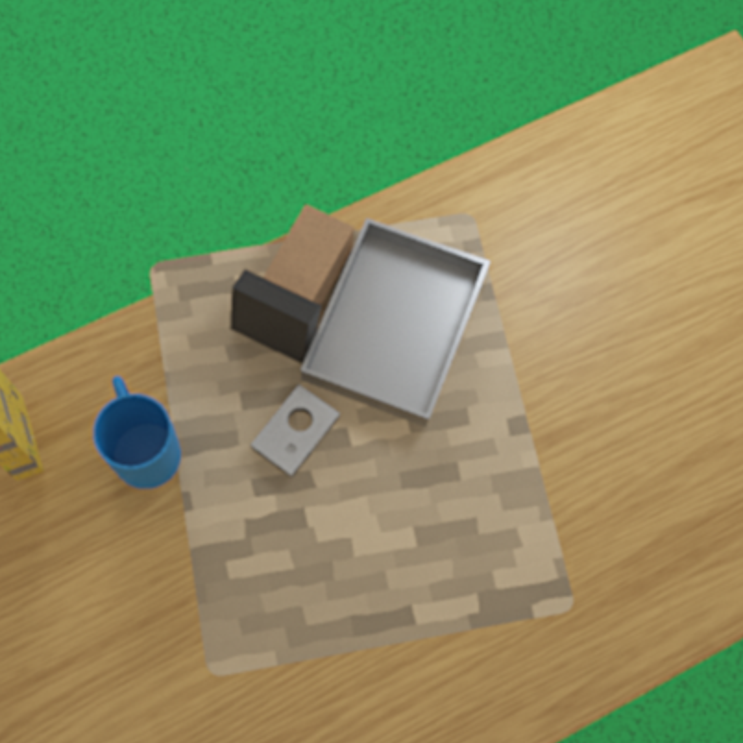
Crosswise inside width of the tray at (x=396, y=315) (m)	0.128
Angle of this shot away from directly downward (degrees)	21
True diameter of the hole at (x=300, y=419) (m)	0.026
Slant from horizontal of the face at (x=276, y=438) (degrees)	1
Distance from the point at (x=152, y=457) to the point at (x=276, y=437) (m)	0.124
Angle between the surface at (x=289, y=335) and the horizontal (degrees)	77
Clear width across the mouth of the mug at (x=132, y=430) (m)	0.067
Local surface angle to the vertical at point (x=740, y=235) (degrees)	90
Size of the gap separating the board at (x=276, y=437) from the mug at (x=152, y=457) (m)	0.069
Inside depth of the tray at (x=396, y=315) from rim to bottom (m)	0.025
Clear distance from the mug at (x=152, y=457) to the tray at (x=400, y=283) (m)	0.138
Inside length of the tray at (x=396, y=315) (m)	0.175
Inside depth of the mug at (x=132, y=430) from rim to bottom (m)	0.081
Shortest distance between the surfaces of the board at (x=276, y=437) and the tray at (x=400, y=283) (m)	0.010
